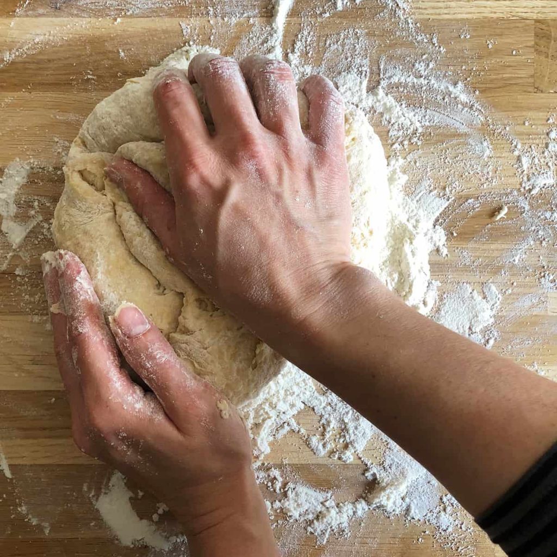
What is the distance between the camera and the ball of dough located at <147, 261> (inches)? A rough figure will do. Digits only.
15
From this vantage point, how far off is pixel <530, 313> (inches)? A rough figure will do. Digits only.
18
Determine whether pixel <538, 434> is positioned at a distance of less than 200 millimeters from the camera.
No
